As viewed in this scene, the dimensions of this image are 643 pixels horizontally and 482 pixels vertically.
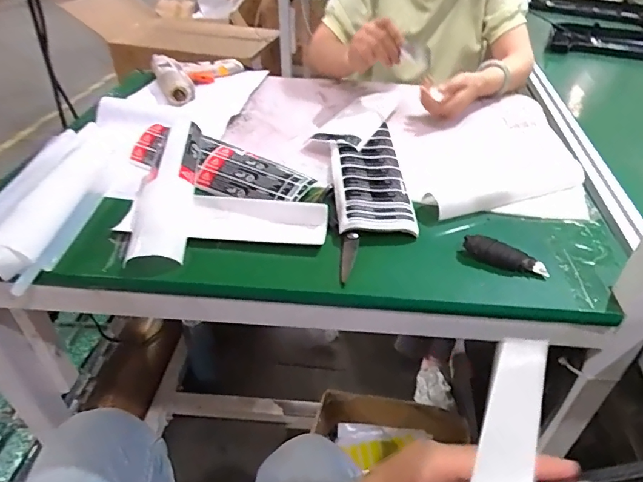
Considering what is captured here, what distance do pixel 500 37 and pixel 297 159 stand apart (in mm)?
576

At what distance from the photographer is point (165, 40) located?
7.786 ft

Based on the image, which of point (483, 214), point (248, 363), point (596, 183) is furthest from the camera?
point (248, 363)

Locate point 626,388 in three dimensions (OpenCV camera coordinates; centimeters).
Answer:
(36.3, 17.6, 52.6)

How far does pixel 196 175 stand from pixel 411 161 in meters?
0.297

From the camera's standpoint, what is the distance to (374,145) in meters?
0.682

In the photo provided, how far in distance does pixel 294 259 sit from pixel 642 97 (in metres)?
1.304

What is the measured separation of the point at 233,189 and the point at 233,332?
752 millimetres

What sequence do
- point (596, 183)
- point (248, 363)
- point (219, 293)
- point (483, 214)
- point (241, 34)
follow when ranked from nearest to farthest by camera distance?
point (219, 293), point (483, 214), point (596, 183), point (248, 363), point (241, 34)

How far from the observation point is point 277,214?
0.570 metres

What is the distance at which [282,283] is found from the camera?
49.4 centimetres

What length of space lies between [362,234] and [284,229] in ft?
0.304

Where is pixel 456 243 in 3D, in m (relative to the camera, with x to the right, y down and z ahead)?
(0.163, 0.003, 0.549)

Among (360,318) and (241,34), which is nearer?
(360,318)

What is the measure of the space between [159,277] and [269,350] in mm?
873

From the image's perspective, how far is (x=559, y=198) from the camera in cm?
61.5

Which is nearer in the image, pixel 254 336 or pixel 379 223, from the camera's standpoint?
pixel 379 223

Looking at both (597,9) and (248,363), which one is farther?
(597,9)

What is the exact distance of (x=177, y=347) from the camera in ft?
4.006

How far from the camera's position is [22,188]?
592mm

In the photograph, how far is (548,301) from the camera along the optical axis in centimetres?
47.3

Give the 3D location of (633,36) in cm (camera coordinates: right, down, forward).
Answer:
(88.6, -58.3, 125.3)

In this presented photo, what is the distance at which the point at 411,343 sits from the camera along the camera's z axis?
4.179 feet
